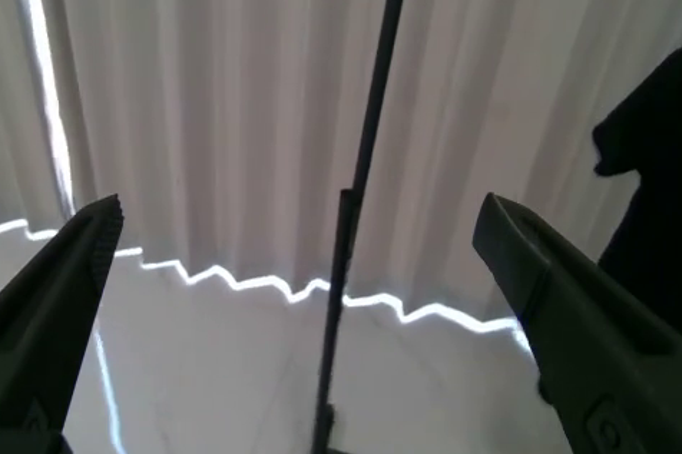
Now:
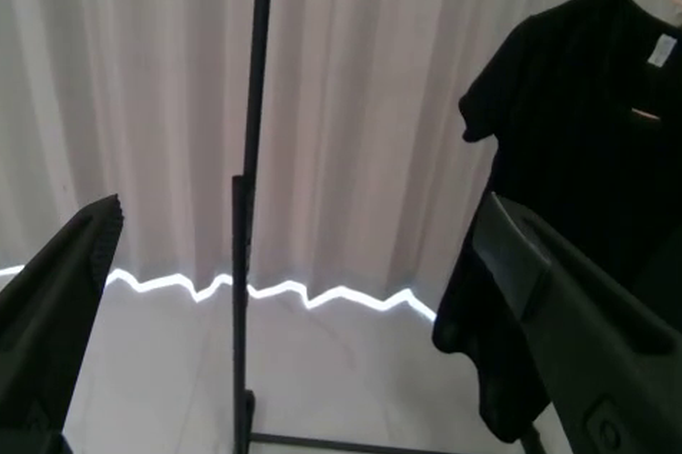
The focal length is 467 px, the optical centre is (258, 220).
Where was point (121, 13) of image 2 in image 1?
[247, 24]
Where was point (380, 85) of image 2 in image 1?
[503, 106]
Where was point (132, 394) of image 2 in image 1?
[218, 386]
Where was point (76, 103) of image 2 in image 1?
[197, 106]
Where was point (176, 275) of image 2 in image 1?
[272, 276]
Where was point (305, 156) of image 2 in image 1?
[414, 174]
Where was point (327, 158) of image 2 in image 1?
[437, 177]
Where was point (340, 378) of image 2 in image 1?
[426, 406]
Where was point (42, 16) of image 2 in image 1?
[176, 25]
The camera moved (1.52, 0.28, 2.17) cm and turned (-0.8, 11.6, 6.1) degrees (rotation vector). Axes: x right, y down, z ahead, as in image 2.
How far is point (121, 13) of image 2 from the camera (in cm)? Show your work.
In image 1: (247, 24)
Lens distortion: small
Corrected for the turn = (247, 24) rotated by (0.8, -11.6, -6.1) degrees = (128, 18)
Parallax in x = 128 - 121 = 7 px, too small to triangulate
Estimated depth ≈ 113.1 cm
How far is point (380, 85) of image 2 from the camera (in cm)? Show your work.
In image 1: (503, 106)
Lens distortion: small
Corrected for the turn = (503, 106) rotated by (0.8, -11.6, -6.1) degrees = (381, 89)
Parallax in y = 89 - 85 = 4 px, too small to triangulate
Estimated depth ≈ 120.0 cm
